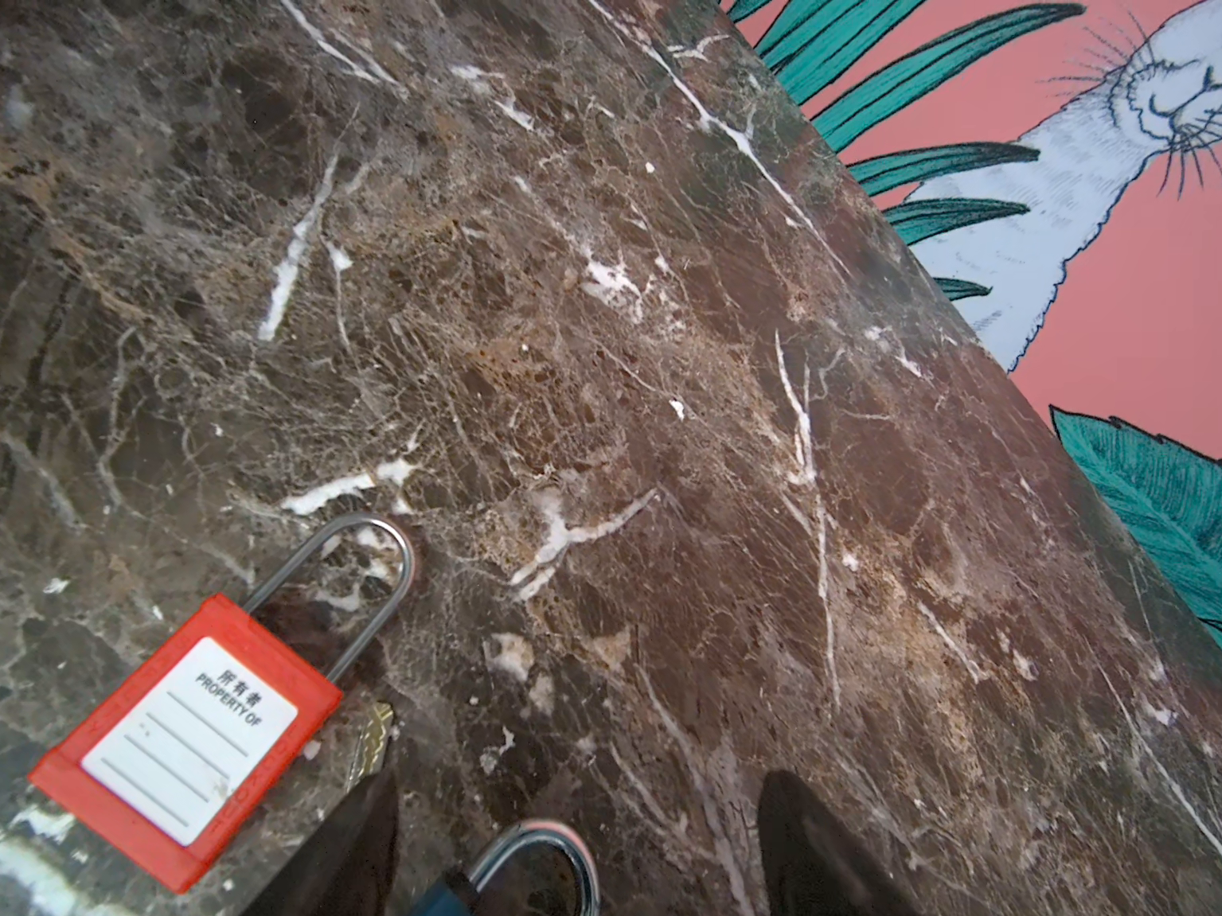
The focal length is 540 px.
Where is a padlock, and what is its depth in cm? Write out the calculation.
Pixel: (180, 750)
Opposite edges: (180, 627), (314, 733)
Span in pixels = √((314 - 180)² + (733 - 627)²) = 171 px
Real span ≈ 3.8 cm
Distance = focal length · real span / span in pixels = 540 · 3.8 / 171 = 12.0 cm
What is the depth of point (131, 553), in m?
0.141
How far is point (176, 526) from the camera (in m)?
0.147
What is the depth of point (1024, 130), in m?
0.331
